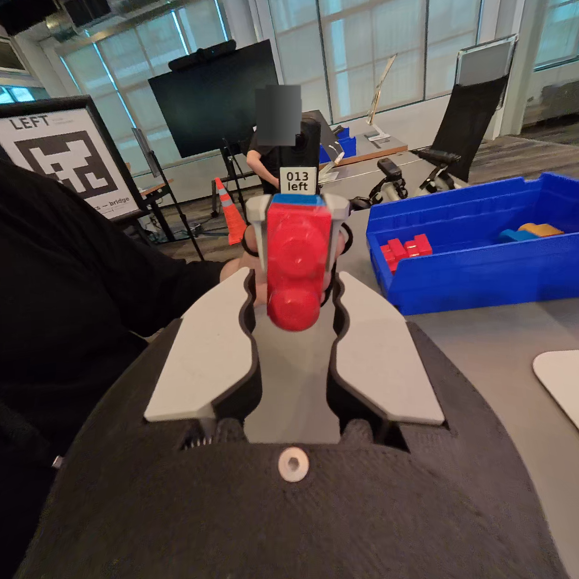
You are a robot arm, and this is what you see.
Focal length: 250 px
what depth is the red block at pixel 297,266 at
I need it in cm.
11.9 centimetres from the camera.

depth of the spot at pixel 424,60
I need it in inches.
152.9 inches, roughly.

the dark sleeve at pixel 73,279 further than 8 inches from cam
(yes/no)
yes

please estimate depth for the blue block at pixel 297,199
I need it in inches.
Estimated at 5.7 inches.

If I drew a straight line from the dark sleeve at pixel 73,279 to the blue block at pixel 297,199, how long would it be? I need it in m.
I get 0.327 metres.

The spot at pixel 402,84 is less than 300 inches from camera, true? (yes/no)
yes

